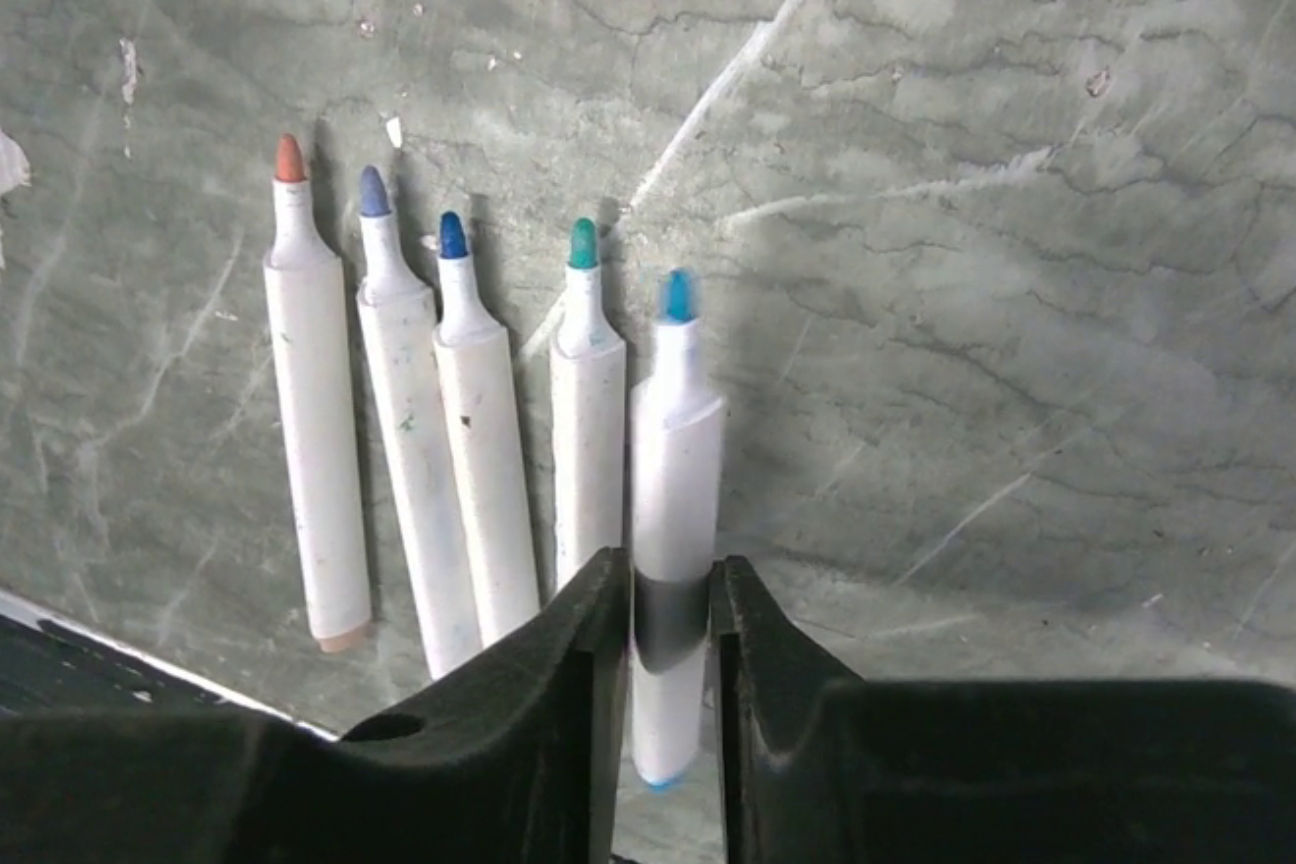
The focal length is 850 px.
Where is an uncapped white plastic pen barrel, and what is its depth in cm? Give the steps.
Pixel: (674, 472)
Edges: (631, 525), (716, 530)
Size in pixels = sqrt((716 - 631)^2 + (530 - 525)^2) = 85 px
Physical size: about 1.4 cm
Distance from the camera = focal length * physical size / size in pixels = 850 * 1.4 / 85 = 14.0 cm
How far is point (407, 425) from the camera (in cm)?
15.4
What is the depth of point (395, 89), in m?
0.130
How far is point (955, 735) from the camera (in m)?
0.034
